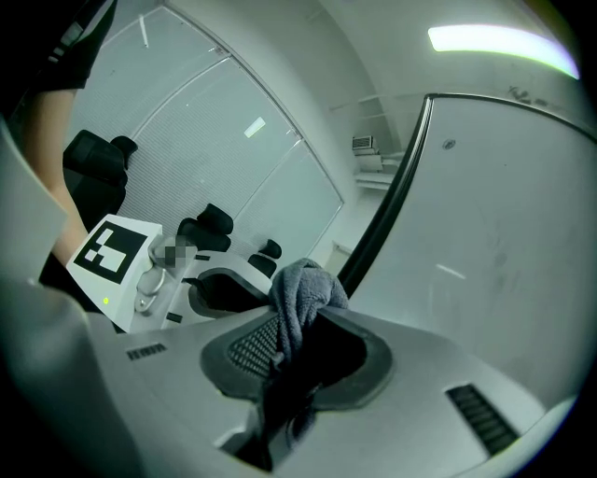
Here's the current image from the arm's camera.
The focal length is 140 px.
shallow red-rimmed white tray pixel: not visible
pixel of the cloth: (302, 290)
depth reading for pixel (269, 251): 1.51 m
